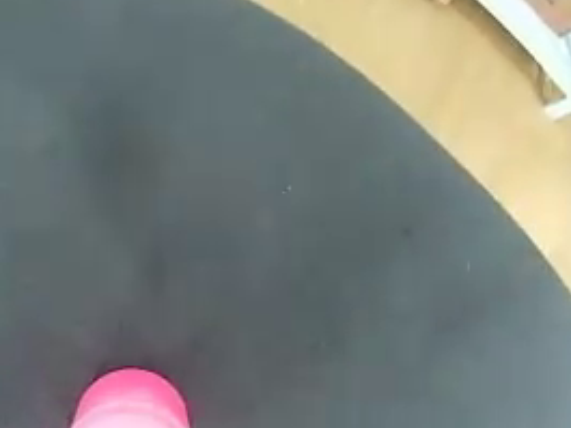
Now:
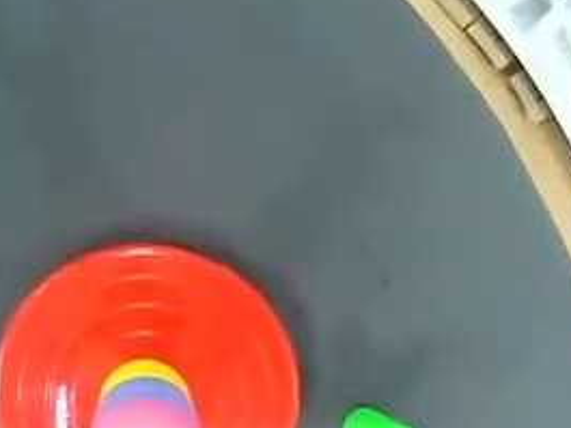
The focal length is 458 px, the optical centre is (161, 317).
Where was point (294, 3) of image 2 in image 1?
out of view
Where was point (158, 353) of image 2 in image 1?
out of view
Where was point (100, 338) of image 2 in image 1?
out of view
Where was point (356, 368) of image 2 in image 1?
out of view
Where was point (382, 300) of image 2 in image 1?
out of view
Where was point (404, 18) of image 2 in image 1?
out of view
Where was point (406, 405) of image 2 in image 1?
out of view
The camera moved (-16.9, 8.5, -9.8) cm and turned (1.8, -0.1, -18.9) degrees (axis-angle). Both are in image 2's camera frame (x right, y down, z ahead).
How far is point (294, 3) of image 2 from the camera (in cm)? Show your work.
Match in image 1: out of view, so can't triangulate
Estimated depth ~ 25.3 cm
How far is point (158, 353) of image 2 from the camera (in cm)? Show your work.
Match in image 1: out of view, so can't triangulate
Estimated depth ~ 23.2 cm
